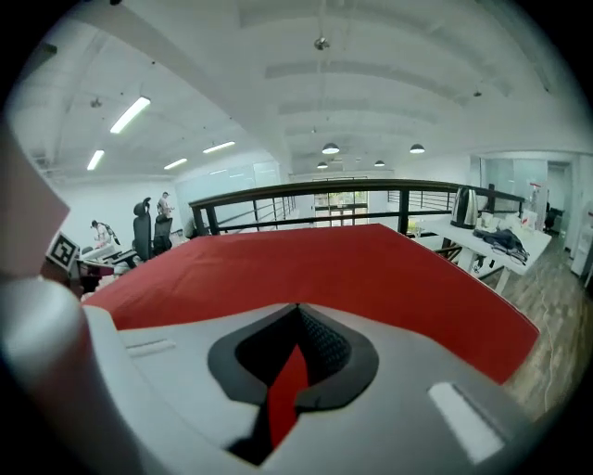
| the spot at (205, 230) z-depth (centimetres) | 104 |
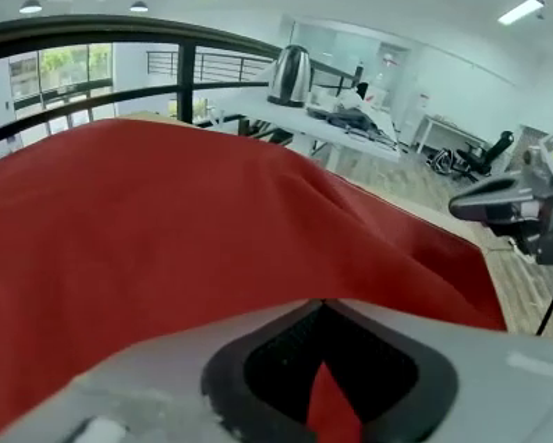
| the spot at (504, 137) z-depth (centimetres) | 163 |
